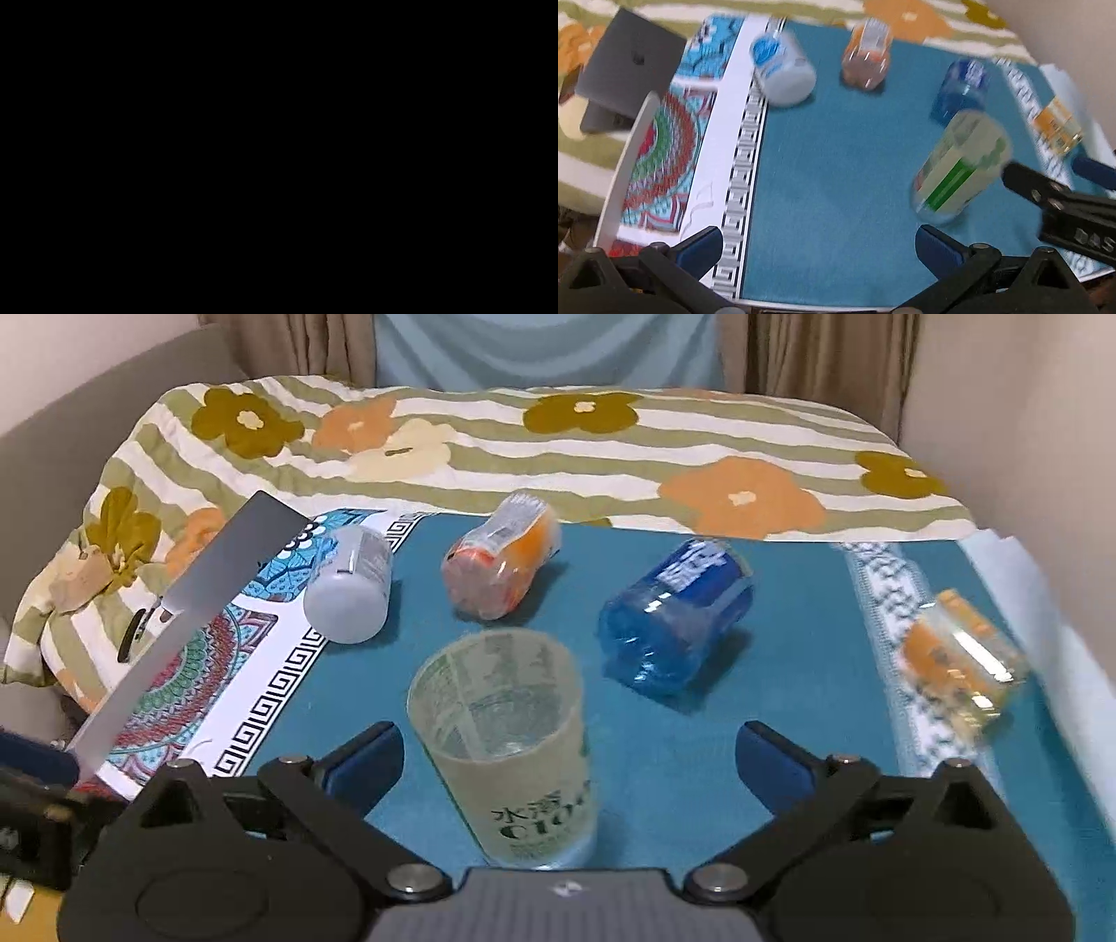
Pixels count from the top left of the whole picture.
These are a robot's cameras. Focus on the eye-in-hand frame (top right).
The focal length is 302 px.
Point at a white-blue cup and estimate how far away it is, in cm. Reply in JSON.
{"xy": [783, 73], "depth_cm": 29.7}
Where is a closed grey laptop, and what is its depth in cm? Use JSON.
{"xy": [627, 70], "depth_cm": 50.3}
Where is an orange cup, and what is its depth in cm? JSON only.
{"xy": [868, 57], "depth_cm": 32.7}
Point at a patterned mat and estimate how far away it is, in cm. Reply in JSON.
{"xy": [664, 147], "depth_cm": 28.7}
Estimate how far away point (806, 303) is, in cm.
23.5
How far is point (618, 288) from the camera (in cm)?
6.3
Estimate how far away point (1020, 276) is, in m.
0.069
